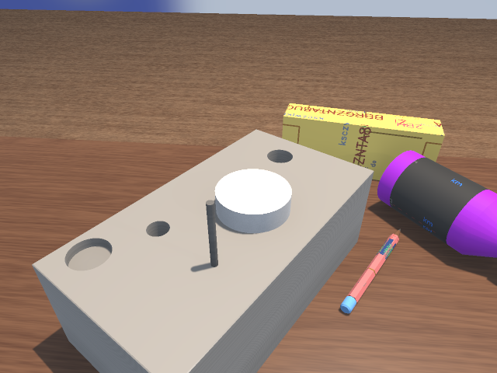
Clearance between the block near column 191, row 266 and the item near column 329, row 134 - 6.3 centimetres
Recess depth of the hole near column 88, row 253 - 0.7 centimetres
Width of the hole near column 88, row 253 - 2.6 centimetres
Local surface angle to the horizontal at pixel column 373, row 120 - 0°
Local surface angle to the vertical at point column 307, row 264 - 0°
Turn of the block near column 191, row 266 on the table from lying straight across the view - 52°
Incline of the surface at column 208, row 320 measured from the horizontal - 0°
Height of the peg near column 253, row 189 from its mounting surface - 1.5 centimetres
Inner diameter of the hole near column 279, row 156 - 2.1 centimetres
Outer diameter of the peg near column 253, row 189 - 5.0 centimetres
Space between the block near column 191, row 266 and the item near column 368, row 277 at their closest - 2.0 centimetres
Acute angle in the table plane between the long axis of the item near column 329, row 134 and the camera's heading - 74°
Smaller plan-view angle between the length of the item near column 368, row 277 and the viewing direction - 38°
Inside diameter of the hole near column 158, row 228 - 1.5 centimetres
